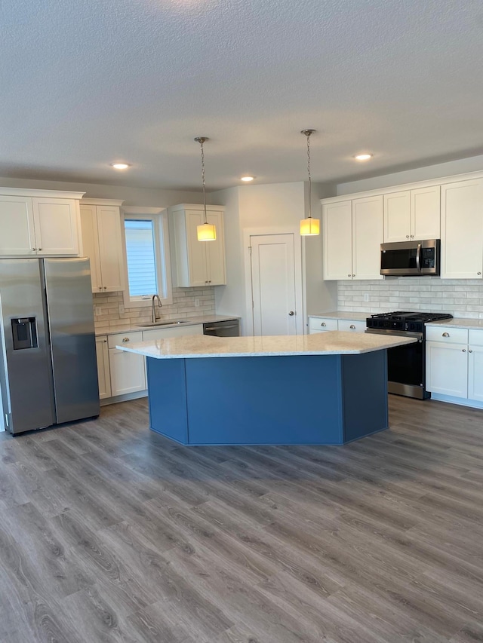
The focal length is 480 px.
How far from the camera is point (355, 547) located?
2641mm

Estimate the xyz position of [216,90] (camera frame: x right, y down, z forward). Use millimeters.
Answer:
(-154, -1404, 2930)

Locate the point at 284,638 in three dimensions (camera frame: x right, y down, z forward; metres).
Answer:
(0.18, 1.32, 2.01)

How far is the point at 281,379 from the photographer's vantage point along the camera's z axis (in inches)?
159

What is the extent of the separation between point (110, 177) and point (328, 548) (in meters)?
4.52

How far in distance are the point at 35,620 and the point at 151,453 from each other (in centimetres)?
195

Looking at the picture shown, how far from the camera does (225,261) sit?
6746 mm

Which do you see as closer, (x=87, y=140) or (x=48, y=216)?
(x=87, y=140)

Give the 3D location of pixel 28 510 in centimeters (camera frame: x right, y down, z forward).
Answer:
(-143, 127, 322)

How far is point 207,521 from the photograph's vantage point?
2.99m

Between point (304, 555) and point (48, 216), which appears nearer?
point (304, 555)

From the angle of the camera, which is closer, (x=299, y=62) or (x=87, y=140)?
(x=299, y=62)

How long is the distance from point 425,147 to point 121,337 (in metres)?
3.78

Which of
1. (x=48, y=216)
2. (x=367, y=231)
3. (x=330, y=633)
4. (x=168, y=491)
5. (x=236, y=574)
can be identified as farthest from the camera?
(x=367, y=231)

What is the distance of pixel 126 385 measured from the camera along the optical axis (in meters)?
5.71

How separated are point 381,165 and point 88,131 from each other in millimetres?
3295

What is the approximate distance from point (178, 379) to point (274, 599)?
2.21 m

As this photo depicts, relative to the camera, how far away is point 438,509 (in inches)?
118

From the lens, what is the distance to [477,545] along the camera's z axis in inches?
103

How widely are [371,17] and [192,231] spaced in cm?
437

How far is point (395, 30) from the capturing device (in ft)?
7.54

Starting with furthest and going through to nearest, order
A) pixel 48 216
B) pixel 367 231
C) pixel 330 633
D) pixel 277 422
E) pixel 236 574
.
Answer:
pixel 367 231, pixel 48 216, pixel 277 422, pixel 236 574, pixel 330 633

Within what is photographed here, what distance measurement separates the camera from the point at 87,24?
6.97 feet
